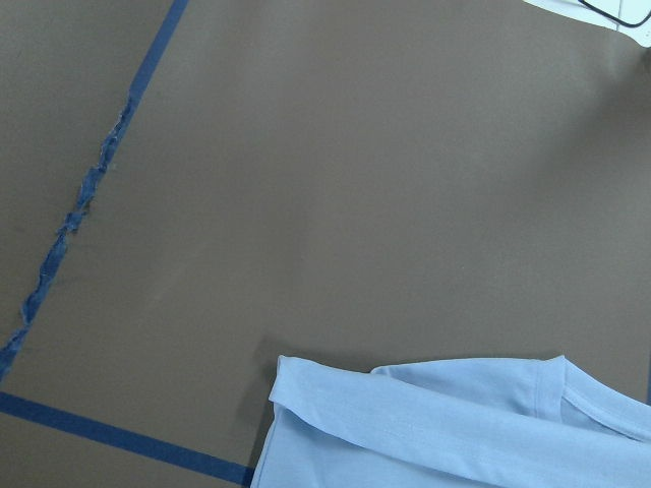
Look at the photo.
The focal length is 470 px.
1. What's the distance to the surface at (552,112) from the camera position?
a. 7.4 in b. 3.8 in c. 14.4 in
c.
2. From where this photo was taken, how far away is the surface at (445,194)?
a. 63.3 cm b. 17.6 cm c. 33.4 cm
c.
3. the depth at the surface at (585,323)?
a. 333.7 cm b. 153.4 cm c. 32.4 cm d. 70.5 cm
c.
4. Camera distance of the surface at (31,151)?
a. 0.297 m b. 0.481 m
a.
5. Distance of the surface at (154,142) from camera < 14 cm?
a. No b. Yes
a.
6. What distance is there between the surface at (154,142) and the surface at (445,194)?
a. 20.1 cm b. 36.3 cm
a.
